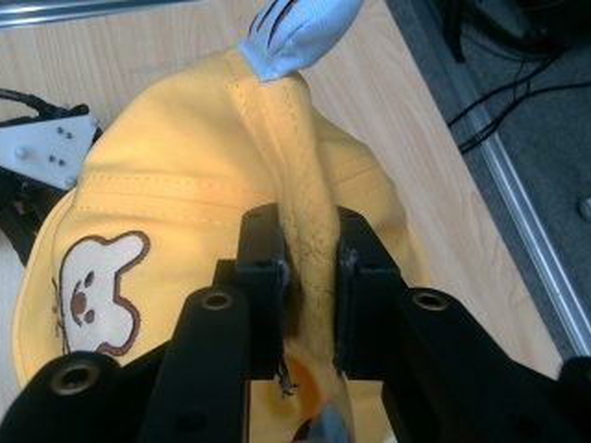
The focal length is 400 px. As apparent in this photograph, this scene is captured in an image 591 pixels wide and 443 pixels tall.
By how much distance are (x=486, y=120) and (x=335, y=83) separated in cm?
102.2

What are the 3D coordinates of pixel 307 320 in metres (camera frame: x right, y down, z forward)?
(0.003, 0.023, 0.092)

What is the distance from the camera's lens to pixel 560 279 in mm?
1180

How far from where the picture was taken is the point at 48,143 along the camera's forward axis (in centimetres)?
25.0

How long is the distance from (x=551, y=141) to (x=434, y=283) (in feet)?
3.905

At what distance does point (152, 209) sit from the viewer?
0.127m

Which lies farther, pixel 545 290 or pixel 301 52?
pixel 545 290

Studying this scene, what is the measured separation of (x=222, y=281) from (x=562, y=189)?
148.3 cm

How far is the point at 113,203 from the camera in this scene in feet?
0.430

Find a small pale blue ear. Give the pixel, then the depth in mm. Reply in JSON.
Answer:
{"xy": [298, 28], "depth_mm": 92}

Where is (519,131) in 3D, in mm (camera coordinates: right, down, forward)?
(710, -285, 1340)

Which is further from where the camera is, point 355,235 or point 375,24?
point 375,24

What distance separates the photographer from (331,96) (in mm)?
470

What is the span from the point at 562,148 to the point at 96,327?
5.124ft

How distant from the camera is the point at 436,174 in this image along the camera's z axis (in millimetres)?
472

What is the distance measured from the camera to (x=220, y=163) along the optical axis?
0.123 meters

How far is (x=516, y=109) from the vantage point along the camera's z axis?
1366 mm

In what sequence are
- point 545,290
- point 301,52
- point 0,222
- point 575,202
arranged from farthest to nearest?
1. point 575,202
2. point 545,290
3. point 0,222
4. point 301,52
